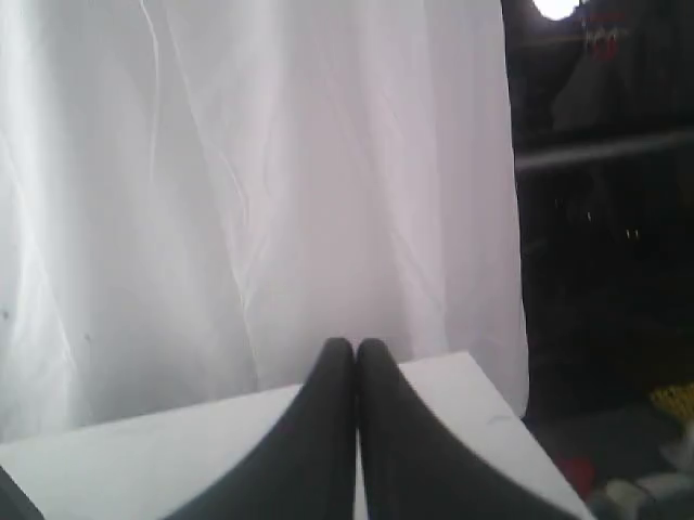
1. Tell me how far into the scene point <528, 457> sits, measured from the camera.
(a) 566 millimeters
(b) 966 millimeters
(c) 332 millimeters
a
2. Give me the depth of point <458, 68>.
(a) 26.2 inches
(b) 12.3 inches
a
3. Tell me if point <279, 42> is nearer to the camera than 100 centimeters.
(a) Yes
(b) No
a
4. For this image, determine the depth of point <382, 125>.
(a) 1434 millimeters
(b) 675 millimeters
b
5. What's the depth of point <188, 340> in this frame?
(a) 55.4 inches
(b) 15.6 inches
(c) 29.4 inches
c
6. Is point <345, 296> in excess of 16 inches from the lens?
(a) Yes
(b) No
a
